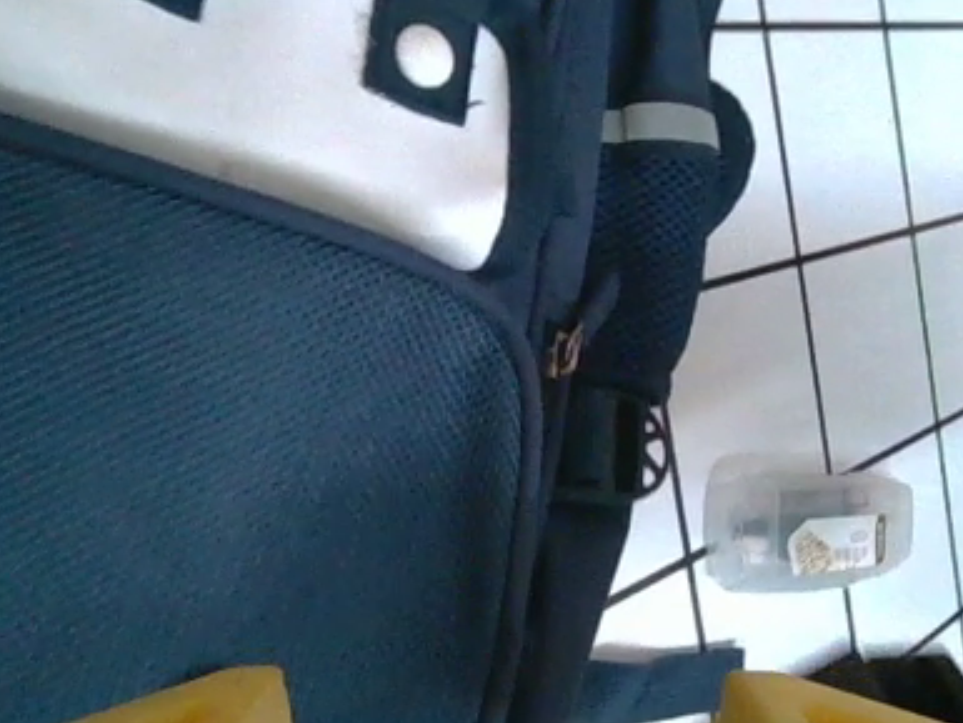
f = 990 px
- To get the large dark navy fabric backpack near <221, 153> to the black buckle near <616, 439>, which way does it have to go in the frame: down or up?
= down
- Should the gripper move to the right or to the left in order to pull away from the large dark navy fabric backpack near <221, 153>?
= right
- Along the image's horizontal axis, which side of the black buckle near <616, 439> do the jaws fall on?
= left
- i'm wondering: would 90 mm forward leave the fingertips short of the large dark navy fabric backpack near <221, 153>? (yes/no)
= Yes.
